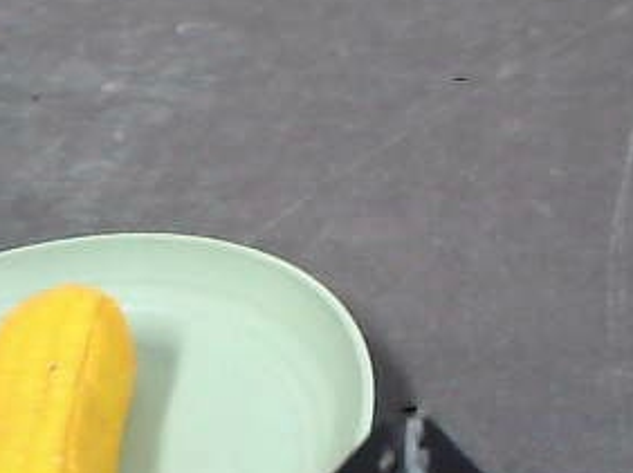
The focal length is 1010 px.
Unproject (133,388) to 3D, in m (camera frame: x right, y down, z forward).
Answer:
(-0.057, 0.048, 0.321)

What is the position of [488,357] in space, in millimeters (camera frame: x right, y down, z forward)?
(56, 40, 326)

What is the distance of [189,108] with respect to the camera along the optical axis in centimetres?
52.3

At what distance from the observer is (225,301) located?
35.1 cm

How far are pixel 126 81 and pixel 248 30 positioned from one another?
0.280 ft

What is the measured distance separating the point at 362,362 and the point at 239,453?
45mm

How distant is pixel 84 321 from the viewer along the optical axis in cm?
30.6

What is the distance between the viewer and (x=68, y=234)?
432mm

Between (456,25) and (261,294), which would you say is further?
(456,25)

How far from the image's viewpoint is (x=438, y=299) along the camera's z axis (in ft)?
1.174

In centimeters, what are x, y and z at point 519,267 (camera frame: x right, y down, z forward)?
(7.5, 1.2, 36.6)

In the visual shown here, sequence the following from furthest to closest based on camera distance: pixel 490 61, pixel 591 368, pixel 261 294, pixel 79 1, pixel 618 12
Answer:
1. pixel 79 1
2. pixel 618 12
3. pixel 490 61
4. pixel 261 294
5. pixel 591 368

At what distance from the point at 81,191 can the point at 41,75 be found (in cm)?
14.9

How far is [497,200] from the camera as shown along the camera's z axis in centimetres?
40.8

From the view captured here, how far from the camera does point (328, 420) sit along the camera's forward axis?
29.6cm

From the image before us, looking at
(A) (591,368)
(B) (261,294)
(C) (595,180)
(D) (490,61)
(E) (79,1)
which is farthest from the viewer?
(E) (79,1)

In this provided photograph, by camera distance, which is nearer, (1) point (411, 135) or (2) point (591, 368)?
(2) point (591, 368)

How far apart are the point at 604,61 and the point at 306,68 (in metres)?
0.157

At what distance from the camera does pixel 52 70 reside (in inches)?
23.14

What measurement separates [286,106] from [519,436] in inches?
10.27

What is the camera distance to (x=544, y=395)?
30.8cm

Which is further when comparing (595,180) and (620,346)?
(595,180)

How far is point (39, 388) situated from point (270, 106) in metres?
0.261
